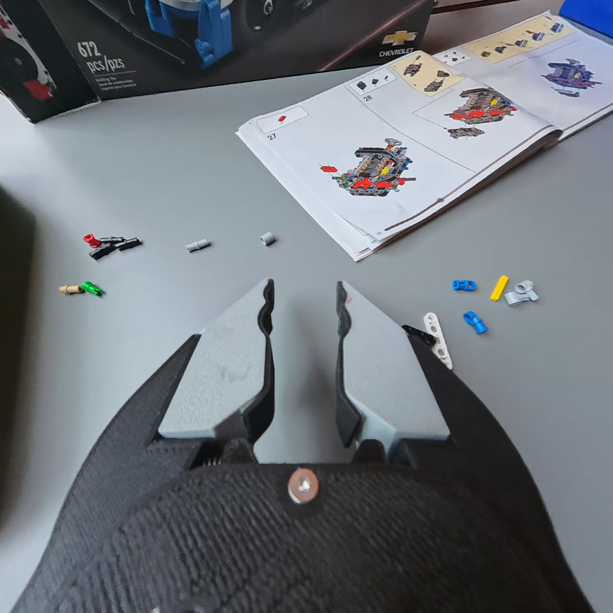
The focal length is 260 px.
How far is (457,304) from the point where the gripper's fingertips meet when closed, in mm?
116

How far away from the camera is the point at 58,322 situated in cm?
17.1

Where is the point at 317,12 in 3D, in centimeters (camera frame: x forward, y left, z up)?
(26.9, -1.2, 30.8)

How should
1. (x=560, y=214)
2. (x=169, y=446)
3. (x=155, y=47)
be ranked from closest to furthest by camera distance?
(x=169, y=446)
(x=560, y=214)
(x=155, y=47)

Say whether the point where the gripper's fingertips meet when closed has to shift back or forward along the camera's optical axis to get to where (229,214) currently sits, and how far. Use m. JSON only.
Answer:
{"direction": "forward", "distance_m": 0.063}

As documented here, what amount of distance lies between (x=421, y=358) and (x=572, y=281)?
0.669 ft

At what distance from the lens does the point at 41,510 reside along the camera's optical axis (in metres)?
0.13

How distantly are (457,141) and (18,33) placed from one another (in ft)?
1.28

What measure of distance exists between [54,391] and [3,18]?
300mm

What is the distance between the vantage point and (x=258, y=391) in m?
0.07

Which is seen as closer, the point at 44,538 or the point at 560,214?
the point at 44,538

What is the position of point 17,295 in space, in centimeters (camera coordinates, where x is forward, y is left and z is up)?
(17.8, 20.1, 0.7)

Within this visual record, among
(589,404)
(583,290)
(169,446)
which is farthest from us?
(583,290)

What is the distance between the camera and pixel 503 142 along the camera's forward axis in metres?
0.23

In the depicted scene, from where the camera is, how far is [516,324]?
0.592 feet

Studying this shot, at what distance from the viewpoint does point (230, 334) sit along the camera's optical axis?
0.307ft

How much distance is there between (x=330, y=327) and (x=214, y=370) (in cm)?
10.7

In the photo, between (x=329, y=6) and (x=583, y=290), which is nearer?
(x=583, y=290)

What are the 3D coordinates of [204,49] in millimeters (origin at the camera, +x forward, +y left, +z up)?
(266, 106, 266)

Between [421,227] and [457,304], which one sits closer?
[457,304]

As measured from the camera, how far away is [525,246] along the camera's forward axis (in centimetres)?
20.9

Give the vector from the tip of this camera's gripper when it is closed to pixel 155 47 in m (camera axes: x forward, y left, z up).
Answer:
(0.101, 0.149, 0.241)

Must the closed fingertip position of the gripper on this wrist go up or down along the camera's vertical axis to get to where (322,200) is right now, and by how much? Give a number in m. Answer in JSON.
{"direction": "up", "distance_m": 0.077}

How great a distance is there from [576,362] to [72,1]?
0.48 meters

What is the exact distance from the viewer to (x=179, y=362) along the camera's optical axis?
0.269ft

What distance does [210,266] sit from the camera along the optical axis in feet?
0.64

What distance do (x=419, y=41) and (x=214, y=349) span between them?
44.7 cm
